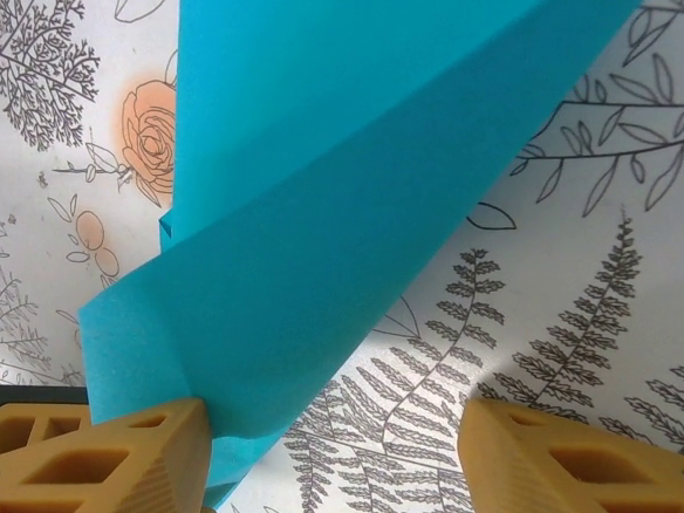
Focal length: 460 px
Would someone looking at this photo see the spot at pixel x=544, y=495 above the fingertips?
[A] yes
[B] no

[B]

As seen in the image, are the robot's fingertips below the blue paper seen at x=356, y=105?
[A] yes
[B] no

[A]

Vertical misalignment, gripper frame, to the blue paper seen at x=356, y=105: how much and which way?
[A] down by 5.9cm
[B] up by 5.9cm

[B]

